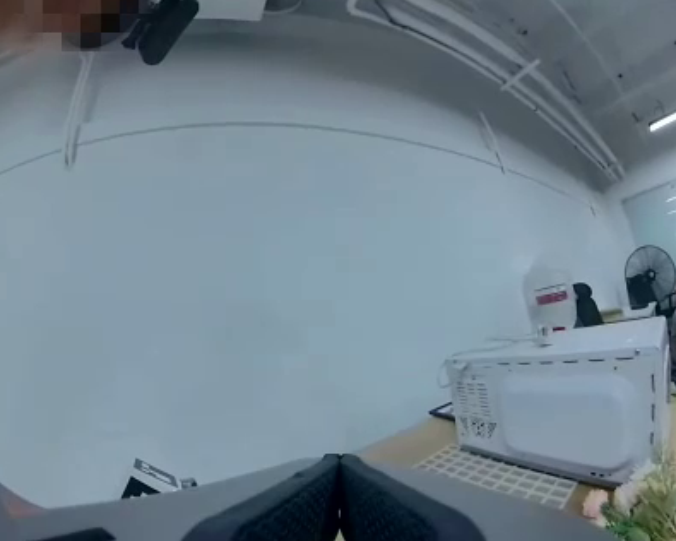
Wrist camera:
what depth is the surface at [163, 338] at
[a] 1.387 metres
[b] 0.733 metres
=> b
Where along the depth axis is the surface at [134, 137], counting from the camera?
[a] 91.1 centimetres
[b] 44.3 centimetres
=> a
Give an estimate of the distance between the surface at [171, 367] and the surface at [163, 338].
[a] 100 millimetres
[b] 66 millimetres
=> a
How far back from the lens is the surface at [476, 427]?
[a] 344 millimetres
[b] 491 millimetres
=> b
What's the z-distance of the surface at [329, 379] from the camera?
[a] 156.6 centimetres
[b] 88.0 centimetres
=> b
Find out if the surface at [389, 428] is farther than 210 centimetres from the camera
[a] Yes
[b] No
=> b
